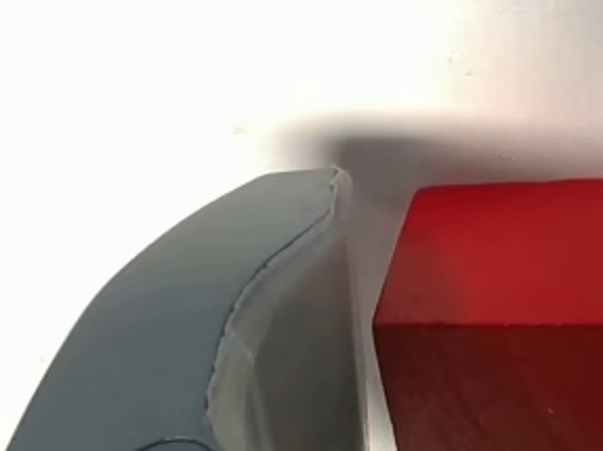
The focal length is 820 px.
the spot at (x=150, y=435) distance from lens: 76 millimetres
spatial distance the spot at (x=150, y=435) to the spot at (x=520, y=449): 67 millimetres
the spot at (x=7, y=164) vs the spot at (x=398, y=95) farther: the spot at (x=7, y=164)
the spot at (x=520, y=449) observed depth: 122 millimetres
depth of the spot at (x=375, y=317): 121 millimetres
3D dist the spot at (x=375, y=317) to the spot at (x=7, y=164): 96 millimetres
viewer distance to the spot at (x=43, y=217): 183 millimetres
sensor-to-spot at (x=587, y=215) distance: 131 millimetres
